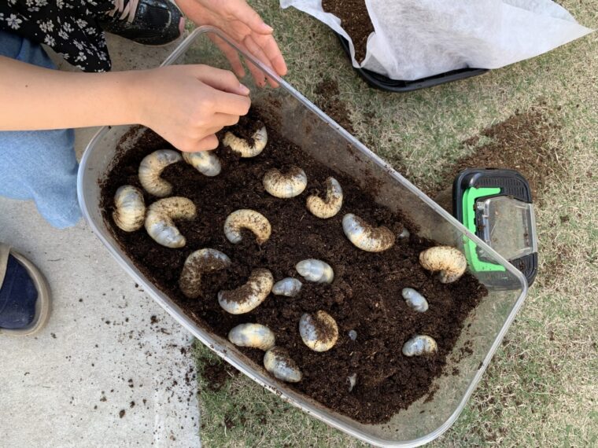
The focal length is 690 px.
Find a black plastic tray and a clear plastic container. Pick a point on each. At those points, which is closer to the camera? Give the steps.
Black plastic tray: at (408, 84), depth ~ 79.5 cm
Clear plastic container: at (389, 196), depth ~ 68.5 cm
Depths: 68.5 < 79.5
Answer: clear plastic container
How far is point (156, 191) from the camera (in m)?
0.65
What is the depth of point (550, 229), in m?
0.84
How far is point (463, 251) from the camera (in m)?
0.67
